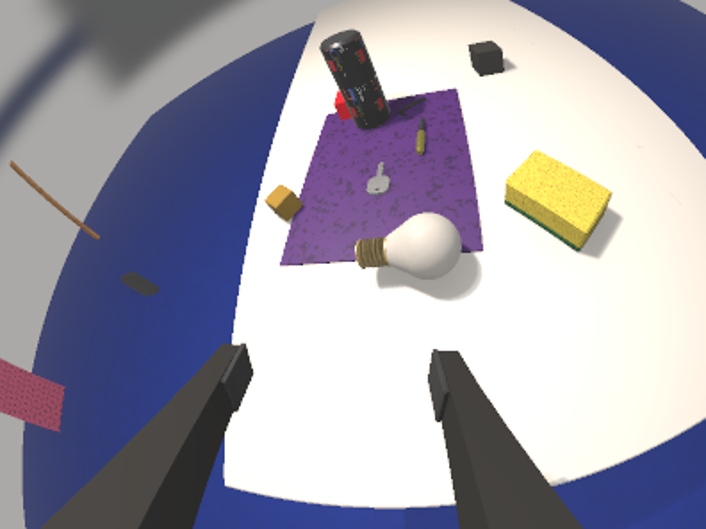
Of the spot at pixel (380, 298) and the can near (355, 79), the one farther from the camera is the can near (355, 79).
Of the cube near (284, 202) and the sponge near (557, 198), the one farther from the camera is the cube.
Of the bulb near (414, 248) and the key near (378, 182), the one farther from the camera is the key.
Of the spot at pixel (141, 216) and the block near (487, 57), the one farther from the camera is the spot at pixel (141, 216).
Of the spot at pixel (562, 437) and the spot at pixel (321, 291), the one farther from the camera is the spot at pixel (321, 291).
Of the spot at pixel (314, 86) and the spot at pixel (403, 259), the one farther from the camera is the spot at pixel (314, 86).
